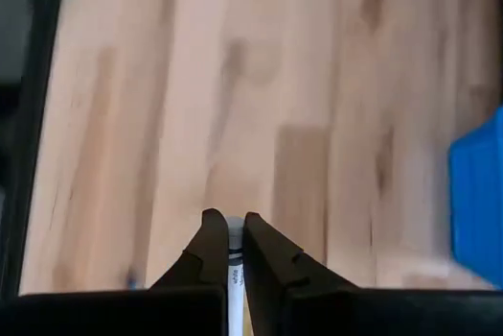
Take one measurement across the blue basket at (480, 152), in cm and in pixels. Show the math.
Actual size ≈ 9.1 cm
Opposite edges: (480, 127), (480, 275)
Size in pixels = 275 - 127 = 148 px
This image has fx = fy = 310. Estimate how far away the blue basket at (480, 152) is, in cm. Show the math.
Depth = focal length * actual size / size in pixels = 310 * 9.1 / 148 = 19.1 cm
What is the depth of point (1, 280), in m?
0.233
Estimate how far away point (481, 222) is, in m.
0.189
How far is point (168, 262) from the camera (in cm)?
23.1
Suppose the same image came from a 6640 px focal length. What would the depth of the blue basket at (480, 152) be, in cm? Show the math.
Depth = focal length * actual size / size in pixels = 6640 * 9.1 / 148 = 408.3 cm
